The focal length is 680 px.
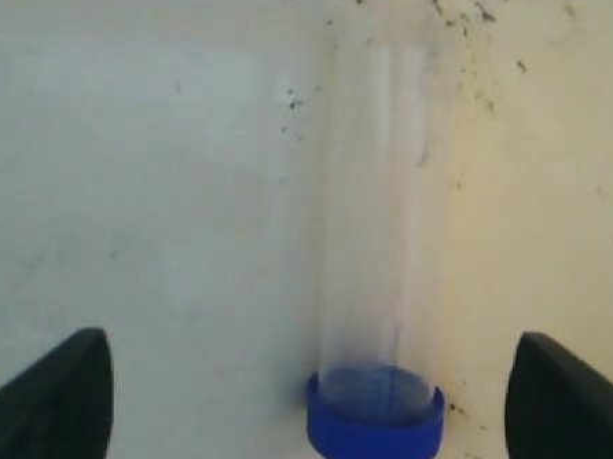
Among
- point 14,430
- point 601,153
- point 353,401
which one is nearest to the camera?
point 14,430

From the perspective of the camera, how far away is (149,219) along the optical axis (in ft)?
0.484

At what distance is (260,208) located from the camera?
0.516ft

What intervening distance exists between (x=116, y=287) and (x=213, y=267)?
0.022 m

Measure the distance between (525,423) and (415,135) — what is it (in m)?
0.079

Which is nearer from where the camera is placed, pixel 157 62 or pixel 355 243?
pixel 157 62

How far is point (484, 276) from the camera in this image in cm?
16.0

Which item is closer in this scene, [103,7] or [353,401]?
[103,7]

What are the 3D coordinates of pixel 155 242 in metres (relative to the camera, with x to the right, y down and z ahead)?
(-0.033, 0.003, 0.150)

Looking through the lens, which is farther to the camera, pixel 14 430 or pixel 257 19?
pixel 257 19

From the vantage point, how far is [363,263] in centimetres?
17.0

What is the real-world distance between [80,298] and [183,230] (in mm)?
26

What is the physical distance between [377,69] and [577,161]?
51 mm

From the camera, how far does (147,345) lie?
155 mm

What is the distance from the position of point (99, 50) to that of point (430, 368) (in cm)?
11.1

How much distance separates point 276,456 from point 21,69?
112 mm

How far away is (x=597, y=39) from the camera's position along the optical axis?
0.395ft

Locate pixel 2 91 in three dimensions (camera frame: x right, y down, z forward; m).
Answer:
(-0.058, -0.026, 0.130)

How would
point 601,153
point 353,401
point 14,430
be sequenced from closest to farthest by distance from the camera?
point 14,430
point 601,153
point 353,401

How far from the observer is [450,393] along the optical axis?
174 mm

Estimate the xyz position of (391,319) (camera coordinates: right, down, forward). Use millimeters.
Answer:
(22, 23, 175)

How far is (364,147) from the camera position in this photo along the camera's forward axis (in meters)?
0.163

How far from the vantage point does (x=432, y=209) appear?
170mm
